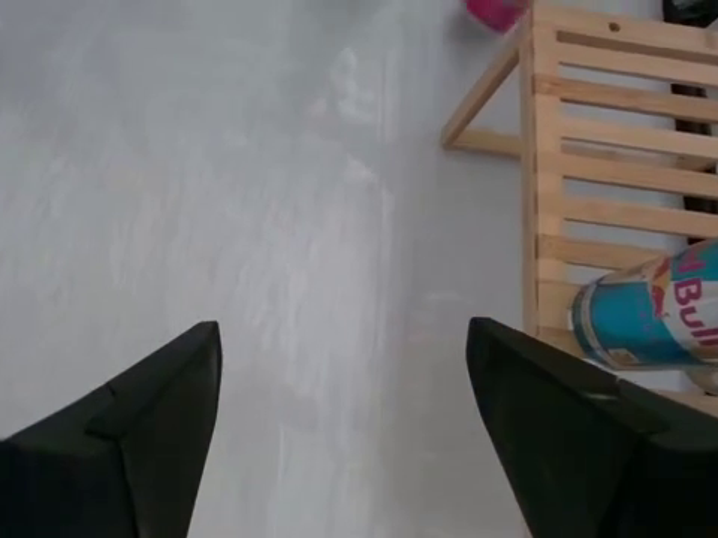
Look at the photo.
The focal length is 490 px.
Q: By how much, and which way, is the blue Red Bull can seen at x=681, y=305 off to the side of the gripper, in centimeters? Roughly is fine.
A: right: 14 cm
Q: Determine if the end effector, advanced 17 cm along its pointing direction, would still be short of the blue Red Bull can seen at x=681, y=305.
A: no
